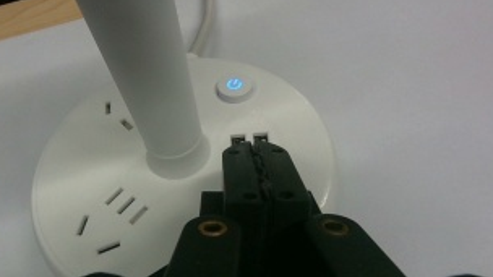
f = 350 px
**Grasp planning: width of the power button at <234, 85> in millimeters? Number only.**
14

